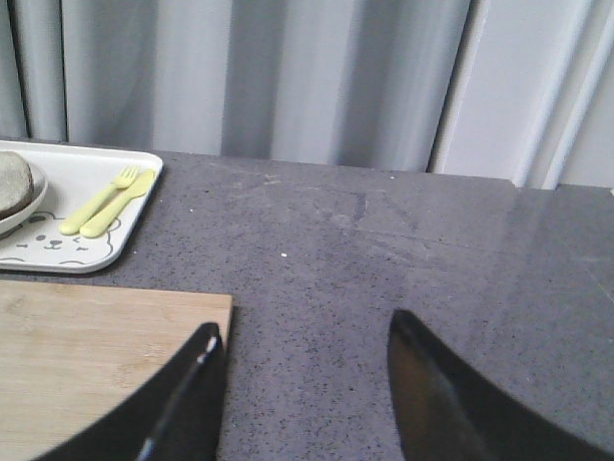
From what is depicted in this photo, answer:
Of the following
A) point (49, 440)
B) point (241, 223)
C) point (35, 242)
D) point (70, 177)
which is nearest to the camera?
point (49, 440)

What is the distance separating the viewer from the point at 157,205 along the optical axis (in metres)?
0.59

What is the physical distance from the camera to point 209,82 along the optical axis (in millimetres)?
699

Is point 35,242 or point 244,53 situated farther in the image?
point 244,53

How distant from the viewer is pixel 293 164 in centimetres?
73.4

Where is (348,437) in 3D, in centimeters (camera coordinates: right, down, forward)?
(2.9, 14.5, 35.2)

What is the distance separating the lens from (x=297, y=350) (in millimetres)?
416

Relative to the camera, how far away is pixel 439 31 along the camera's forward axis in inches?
26.01

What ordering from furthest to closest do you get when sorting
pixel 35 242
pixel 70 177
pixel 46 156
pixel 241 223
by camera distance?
pixel 46 156, pixel 70 177, pixel 241 223, pixel 35 242

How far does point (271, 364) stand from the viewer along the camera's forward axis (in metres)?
0.40

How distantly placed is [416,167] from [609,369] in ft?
1.32

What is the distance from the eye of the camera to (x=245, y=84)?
0.70m

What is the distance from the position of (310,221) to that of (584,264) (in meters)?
0.32

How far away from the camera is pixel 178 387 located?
8.4 centimetres

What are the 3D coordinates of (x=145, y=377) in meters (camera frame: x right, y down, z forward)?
(-0.115, 0.105, 0.356)

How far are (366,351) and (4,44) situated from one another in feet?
2.00

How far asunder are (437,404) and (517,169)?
736 millimetres

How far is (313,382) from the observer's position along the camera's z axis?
38.9cm

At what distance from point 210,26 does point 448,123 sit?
362 millimetres

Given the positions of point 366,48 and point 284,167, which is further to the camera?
point 284,167

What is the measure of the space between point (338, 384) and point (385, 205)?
313 millimetres

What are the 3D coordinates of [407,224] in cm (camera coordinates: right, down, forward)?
(12.5, -0.7, 61.5)

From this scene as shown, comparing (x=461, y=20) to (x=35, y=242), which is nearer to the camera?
(x=35, y=242)
